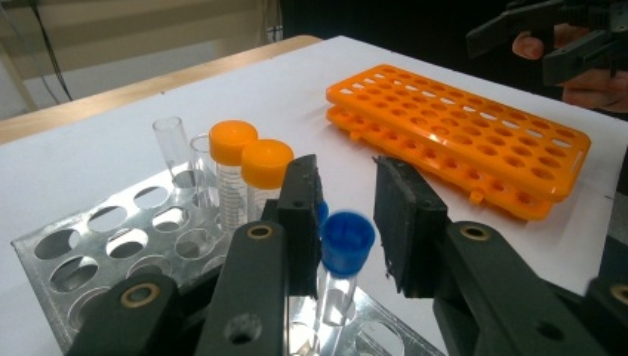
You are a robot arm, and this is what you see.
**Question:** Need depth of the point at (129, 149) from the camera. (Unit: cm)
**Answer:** 33.4

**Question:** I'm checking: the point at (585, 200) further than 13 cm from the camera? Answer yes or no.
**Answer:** Yes

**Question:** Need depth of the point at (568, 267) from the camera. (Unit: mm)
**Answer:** 245

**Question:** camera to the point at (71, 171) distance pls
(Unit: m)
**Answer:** 0.304

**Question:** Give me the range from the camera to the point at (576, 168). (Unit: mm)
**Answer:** 265

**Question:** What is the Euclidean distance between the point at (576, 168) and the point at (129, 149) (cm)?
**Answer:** 41.8

